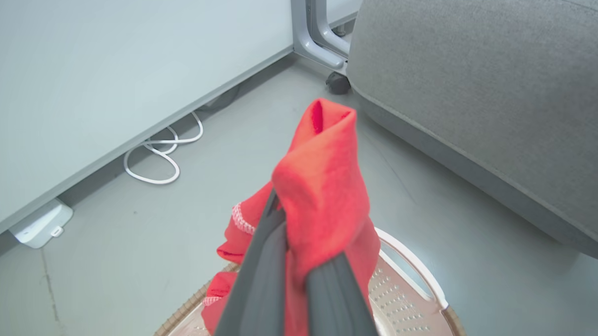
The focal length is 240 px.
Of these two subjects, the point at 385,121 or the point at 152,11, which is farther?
the point at 385,121

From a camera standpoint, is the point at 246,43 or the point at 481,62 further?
the point at 246,43

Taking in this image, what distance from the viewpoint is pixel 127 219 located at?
1.572 ft

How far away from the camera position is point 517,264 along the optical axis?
0.40 metres

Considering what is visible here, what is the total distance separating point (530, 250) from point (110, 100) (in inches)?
30.95

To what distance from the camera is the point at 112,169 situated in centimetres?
54.7

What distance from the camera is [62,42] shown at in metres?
0.33

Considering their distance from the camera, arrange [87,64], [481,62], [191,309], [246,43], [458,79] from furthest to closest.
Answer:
[246,43]
[87,64]
[458,79]
[481,62]
[191,309]

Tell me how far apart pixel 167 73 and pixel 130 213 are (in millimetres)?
291

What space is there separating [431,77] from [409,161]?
0.22 metres

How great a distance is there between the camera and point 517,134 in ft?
0.99

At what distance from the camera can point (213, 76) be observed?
0.54m

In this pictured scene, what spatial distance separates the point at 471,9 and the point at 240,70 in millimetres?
465

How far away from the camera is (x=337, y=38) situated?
66.7cm

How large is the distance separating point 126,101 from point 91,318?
0.38m

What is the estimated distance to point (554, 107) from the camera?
10.07 inches

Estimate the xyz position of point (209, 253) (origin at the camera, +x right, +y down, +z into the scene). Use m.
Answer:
(-0.160, 0.154, 0.437)

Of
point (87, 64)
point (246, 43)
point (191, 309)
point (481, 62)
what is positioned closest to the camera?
point (191, 309)

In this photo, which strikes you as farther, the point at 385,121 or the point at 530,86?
the point at 385,121

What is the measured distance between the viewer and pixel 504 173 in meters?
0.35

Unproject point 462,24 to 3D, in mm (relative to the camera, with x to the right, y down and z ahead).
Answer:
(200, -177, 282)

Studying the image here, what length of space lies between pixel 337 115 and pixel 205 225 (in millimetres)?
439

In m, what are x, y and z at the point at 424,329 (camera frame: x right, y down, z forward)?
(0.144, 0.186, 0.274)
